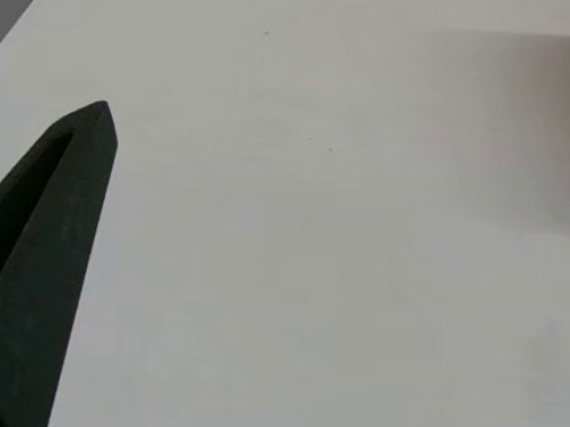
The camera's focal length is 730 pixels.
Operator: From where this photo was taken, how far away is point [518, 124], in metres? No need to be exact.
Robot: I'd say 0.45 m.
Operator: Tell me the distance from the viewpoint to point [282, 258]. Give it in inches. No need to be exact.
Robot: About 15 in from the camera.
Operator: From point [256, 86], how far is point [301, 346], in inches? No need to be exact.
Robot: Approximately 8 in.
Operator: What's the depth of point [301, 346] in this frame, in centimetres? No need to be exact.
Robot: Looks like 33 cm.
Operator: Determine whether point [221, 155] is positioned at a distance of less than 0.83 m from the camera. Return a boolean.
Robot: true
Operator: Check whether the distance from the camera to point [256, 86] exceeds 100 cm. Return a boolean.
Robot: false
